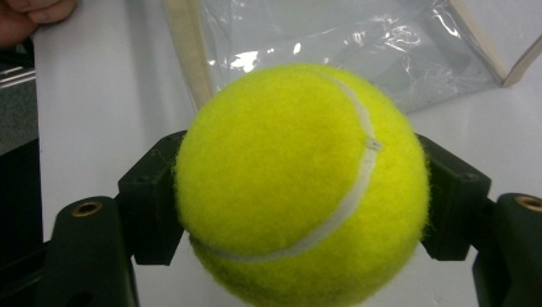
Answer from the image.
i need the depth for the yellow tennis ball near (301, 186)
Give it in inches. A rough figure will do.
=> 2
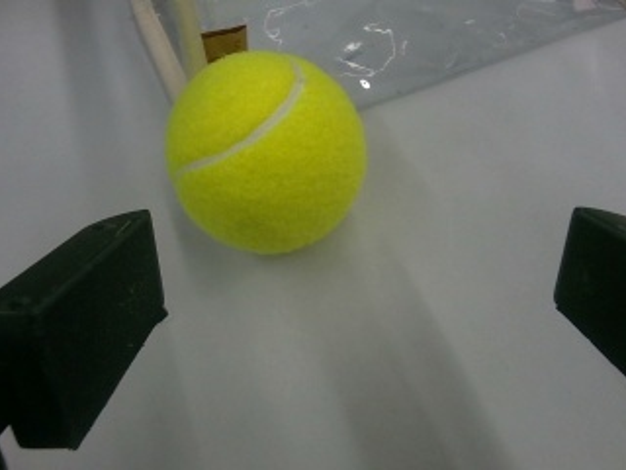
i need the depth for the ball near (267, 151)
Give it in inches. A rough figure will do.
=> 5
